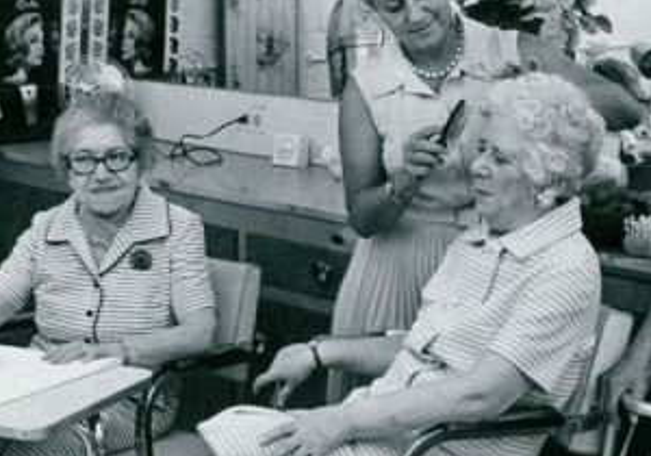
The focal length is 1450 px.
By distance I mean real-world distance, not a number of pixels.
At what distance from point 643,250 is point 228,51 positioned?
1.71 meters

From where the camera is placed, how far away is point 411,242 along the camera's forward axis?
2805 millimetres

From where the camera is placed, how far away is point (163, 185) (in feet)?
12.0

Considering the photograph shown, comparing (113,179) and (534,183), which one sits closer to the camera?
(534,183)

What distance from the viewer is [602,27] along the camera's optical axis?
3.22 metres

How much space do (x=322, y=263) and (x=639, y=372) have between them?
3.31 feet

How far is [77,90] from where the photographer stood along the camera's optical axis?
162 inches

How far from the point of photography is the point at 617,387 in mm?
2404

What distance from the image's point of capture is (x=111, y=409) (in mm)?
2808

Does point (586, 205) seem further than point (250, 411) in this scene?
Yes

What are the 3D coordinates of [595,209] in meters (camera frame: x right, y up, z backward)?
(0.54, 0.04, -2.92)

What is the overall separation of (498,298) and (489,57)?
0.61m

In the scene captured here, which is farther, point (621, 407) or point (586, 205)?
point (586, 205)

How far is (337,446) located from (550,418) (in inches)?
13.6

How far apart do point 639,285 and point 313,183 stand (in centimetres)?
110

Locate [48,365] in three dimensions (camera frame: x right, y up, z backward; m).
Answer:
(-0.49, -0.25, -2.58)

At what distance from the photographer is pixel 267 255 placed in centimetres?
340

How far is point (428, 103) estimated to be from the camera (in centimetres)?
275

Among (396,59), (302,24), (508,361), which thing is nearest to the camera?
(508,361)

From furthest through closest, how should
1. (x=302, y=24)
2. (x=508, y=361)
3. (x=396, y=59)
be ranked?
(x=302, y=24)
(x=396, y=59)
(x=508, y=361)

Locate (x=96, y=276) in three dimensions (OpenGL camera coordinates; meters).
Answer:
(-0.46, -0.10, -2.90)

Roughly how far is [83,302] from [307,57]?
1259mm

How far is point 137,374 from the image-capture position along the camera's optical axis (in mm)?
2549
